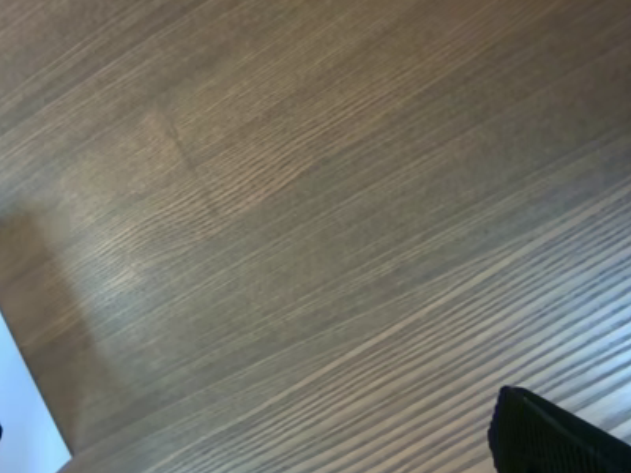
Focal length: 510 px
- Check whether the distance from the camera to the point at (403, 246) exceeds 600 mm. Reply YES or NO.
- NO
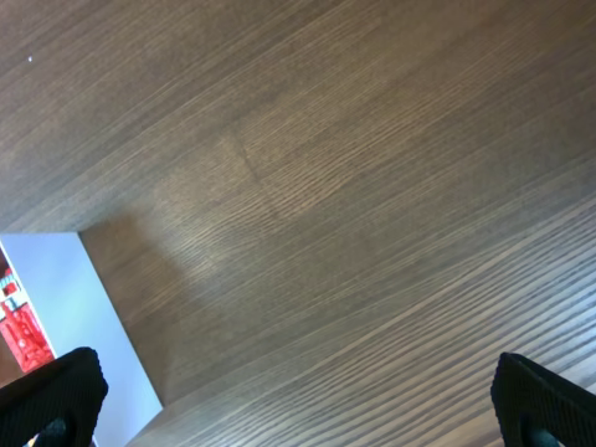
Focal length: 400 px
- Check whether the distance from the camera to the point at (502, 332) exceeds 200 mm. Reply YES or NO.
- YES
